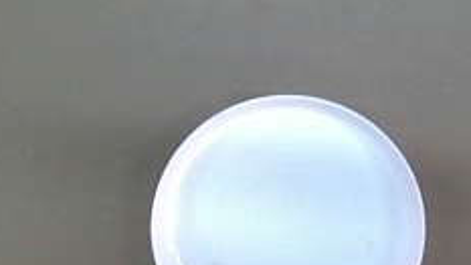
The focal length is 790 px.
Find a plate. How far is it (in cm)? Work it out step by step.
Location: (288, 211)
Endpoints: (152, 228), (423, 228)
Span in pixels = 423 - 152 = 271 px
Physical span: about 18.4 cm
Depth = focal length * physical span / span in pixels = 790 * 18.4 / 271 = 53.6 cm
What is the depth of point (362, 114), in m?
0.535
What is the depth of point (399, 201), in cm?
53.1
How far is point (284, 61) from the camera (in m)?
0.530
